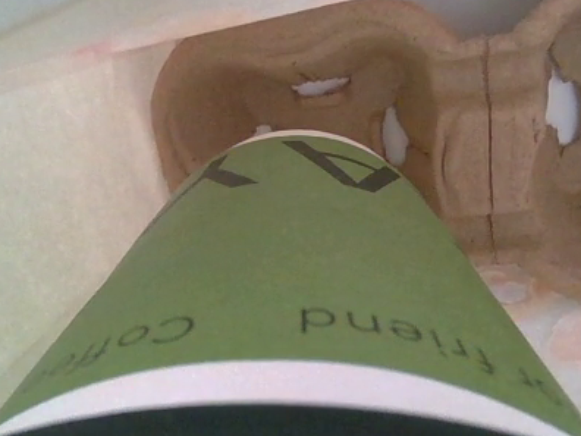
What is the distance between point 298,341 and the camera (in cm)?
6.3

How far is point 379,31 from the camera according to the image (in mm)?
199

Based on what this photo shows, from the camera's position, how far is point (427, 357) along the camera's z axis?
6.4cm

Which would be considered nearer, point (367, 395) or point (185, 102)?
point (367, 395)

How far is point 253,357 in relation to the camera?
6.1 cm

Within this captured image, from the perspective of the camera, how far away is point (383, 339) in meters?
0.065

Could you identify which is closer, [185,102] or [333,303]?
[333,303]

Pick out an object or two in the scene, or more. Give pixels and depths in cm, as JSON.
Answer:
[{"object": "takeout coffee", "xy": [289, 281], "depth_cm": 7.5}]

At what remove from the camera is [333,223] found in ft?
0.306

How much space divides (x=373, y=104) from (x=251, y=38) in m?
0.050

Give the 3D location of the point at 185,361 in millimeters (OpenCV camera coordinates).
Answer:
(-11, 15, 61)

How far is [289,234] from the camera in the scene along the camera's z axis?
8.8 cm

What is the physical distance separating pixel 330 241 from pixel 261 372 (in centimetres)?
3.2

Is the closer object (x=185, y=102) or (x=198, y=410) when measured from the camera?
(x=198, y=410)

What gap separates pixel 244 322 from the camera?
67 mm

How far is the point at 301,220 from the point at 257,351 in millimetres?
35

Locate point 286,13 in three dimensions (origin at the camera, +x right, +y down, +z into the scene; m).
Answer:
(-0.001, -0.071, 0.205)
